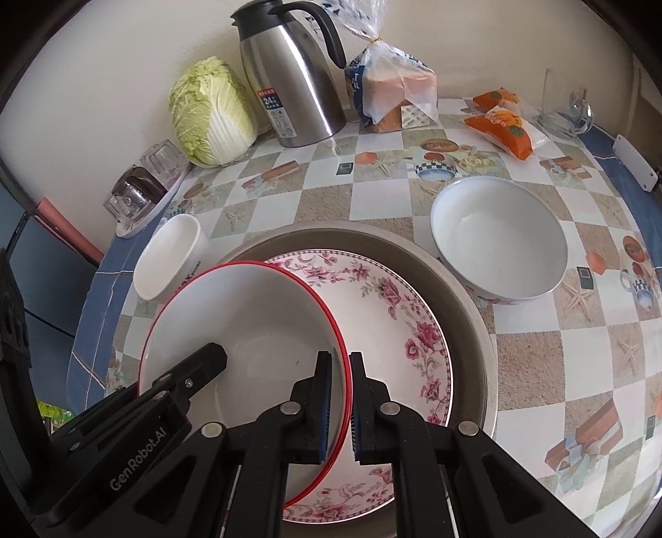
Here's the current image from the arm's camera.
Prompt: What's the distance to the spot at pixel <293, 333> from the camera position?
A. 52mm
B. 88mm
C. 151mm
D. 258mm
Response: C. 151mm

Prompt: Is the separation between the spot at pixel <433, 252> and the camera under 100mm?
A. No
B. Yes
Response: A. No

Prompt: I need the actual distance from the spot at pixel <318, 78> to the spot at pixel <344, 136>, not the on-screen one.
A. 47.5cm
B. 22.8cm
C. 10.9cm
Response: C. 10.9cm

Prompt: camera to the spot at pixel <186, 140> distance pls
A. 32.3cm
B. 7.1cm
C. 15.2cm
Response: A. 32.3cm

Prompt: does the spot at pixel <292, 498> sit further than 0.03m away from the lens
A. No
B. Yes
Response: B. Yes

